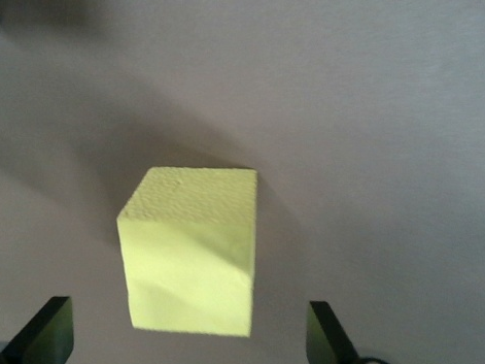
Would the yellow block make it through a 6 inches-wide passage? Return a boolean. true
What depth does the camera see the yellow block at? The depth is 6.9 inches.
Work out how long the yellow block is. About 3.3 inches.
